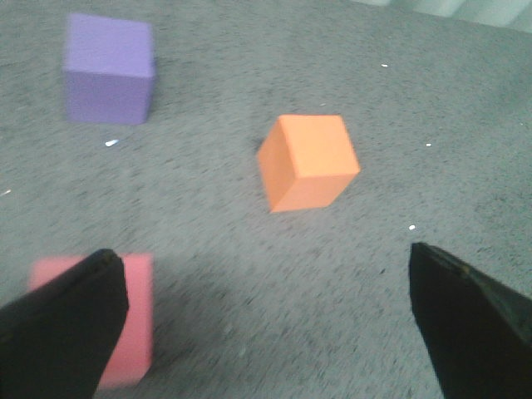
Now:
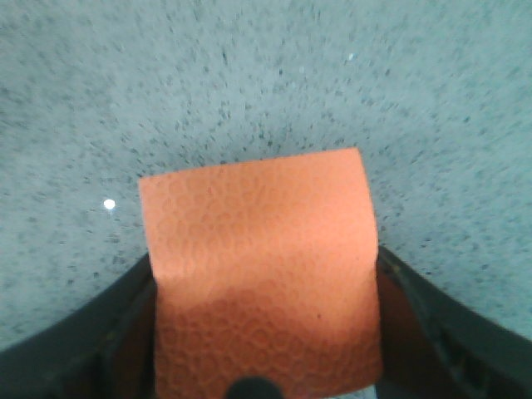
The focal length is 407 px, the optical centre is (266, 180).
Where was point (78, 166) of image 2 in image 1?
[204, 124]
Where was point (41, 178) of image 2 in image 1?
[187, 125]
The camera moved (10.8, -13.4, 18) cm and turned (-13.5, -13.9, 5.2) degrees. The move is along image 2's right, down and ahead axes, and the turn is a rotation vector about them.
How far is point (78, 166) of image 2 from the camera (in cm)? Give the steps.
Same point in image 1: (204, 124)
Lens distortion: small
With the camera's turn undone = (204, 124) rotated by (13.5, 13.9, -5.2) degrees = (293, 23)
Shift in x = 293 - 78 = 215 px
Pixels from centre = 293 - 266 = 27 px
Depth = (focal length * move right - pixels from centre * move ahead) / shift = (407 * 10.8 - 27 * 18) / 215 = (4395.6 - 486) / 215 = 3909.6 / 215 = 18.2 cm
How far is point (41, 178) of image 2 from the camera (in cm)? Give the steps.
Same point in image 1: (187, 125)
Lens distortion: small
With the camera's turn undone = (187, 125) rotated by (13.5, 13.9, -5.2) degrees = (276, 27)
Shift in x = 276 - 41 = 235 px
Pixels from centre = 276 - 266 = 10 px
Depth = (focal length * move right - pixels from centre * move ahead) / shift = (407 * 10.8 - 10 * 18) / 235 = (4395.6 - 180) / 235 = 4215.6 / 235 = 17.9 cm
